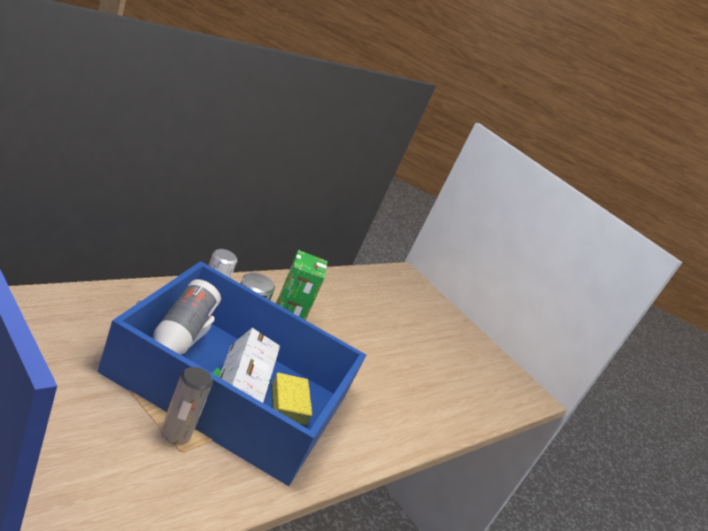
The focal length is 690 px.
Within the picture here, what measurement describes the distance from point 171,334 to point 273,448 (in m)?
0.271

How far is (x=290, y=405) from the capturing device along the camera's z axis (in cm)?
130.3

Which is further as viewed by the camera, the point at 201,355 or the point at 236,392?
the point at 201,355

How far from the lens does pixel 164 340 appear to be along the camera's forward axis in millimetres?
1224

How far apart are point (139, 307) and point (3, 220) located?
473mm

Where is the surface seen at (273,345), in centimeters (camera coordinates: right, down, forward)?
(-15.3, 15.3, 131.9)

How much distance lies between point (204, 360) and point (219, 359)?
3.3 centimetres

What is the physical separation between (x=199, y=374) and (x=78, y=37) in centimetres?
71.9

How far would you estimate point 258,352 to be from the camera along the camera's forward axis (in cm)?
128.4

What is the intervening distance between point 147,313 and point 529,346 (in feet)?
3.372

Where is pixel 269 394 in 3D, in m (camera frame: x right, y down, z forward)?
(-0.167, 0.255, 1.363)

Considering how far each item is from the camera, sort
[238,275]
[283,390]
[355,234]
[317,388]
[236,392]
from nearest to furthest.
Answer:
1. [236,392]
2. [283,390]
3. [317,388]
4. [238,275]
5. [355,234]

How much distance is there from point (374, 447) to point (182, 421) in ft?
1.332

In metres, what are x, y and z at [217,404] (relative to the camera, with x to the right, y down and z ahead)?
(-0.233, 0.237, 1.173)

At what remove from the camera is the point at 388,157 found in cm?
212.1

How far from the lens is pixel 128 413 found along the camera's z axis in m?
1.183

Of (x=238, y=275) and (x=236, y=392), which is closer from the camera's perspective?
(x=236, y=392)

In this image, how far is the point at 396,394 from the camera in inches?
60.40

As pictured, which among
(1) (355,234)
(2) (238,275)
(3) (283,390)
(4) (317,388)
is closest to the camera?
(3) (283,390)

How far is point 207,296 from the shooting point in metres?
1.302

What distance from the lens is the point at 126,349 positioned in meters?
1.194

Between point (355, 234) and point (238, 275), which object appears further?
point (355, 234)

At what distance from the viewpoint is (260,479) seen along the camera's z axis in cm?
117.6
